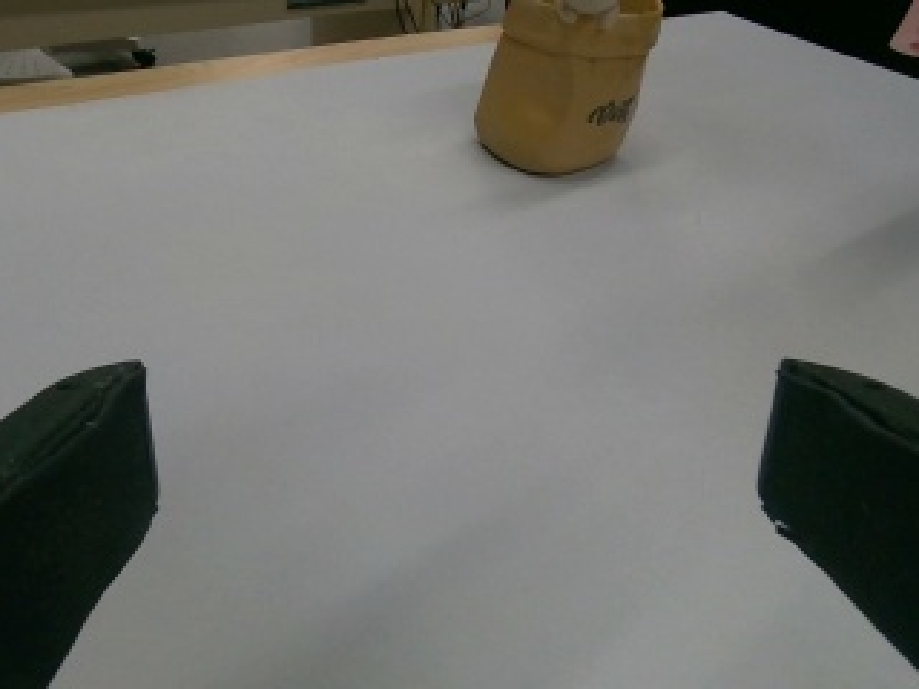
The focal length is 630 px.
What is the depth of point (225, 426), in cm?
18.9
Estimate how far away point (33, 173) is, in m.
0.290
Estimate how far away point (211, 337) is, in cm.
21.7
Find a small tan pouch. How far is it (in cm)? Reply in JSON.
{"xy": [567, 70], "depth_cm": 28.9}
